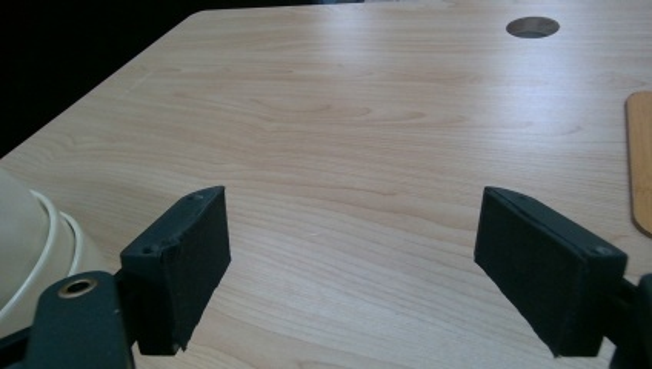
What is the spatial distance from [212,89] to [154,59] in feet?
0.576

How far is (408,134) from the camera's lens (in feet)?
0.934

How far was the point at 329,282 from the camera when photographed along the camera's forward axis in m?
0.211

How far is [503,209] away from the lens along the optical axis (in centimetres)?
8.3

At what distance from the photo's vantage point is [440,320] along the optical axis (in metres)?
0.182

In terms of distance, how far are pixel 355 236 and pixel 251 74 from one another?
274 millimetres

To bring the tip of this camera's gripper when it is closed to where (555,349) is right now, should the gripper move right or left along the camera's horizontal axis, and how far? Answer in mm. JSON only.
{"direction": "right", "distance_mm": 39}

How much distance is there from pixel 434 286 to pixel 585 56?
0.275 m

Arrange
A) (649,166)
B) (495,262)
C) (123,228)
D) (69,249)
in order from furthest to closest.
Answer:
(123,228), (649,166), (69,249), (495,262)

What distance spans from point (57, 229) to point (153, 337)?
15.4 cm

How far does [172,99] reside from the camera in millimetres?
410

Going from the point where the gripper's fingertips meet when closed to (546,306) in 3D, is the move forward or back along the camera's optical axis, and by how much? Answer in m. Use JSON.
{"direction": "back", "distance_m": 0.042}

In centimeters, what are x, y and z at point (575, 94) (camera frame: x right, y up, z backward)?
(21.0, 7.6, -27.6)

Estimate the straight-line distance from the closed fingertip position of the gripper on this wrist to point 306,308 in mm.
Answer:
114

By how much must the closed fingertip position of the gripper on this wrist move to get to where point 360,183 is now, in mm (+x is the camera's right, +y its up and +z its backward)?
(19, 10, -147)

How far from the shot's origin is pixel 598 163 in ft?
0.746

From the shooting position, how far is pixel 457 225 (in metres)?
0.219

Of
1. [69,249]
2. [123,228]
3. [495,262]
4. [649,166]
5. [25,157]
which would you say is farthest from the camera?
[25,157]

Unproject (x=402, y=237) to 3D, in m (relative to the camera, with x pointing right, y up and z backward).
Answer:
(0.051, -0.034, -0.221)

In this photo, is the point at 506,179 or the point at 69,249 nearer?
the point at 69,249

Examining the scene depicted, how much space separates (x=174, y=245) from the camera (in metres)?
0.067

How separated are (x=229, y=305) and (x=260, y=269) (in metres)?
0.029

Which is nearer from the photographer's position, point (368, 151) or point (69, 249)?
point (69, 249)

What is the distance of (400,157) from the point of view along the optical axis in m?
0.269

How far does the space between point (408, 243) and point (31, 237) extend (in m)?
0.206

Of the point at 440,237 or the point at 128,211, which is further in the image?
the point at 128,211

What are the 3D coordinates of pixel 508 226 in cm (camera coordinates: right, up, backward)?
(4.5, -1.0, -8.1)
